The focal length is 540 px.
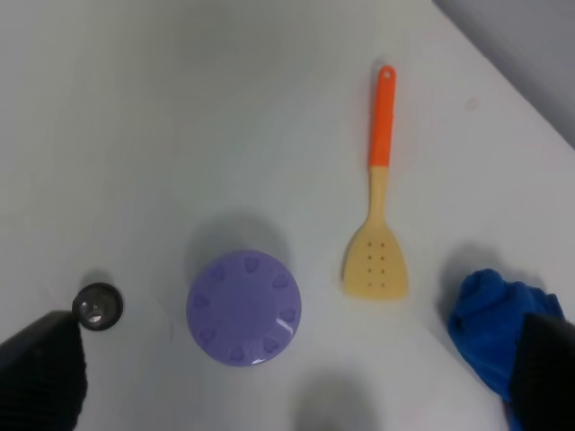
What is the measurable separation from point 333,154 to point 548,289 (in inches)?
7.55

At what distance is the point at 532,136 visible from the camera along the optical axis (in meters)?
0.431

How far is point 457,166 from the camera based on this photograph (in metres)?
0.424

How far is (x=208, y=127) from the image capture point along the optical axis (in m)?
0.424

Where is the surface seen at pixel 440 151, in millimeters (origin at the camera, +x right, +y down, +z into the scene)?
(121, -53, 425)

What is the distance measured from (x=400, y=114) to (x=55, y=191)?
27.2 cm

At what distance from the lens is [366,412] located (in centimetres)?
40.1

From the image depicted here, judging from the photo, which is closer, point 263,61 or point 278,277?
point 278,277

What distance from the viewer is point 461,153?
42.6 centimetres

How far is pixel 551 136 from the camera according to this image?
0.430 metres

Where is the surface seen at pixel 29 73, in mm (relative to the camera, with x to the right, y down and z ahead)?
(-199, -113, 424)

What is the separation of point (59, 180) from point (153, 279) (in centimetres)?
10.3

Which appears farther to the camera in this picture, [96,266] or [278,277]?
[96,266]

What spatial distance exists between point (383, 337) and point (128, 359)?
190 mm

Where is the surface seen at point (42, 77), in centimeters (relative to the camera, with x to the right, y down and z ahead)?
(-18.8, -10.9, 42.4)

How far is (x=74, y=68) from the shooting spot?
426 mm

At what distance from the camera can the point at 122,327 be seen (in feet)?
1.321

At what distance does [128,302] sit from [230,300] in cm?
11.1

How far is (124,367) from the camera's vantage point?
0.399 m

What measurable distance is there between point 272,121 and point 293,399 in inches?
8.33

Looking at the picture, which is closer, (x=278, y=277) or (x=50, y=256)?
(x=278, y=277)
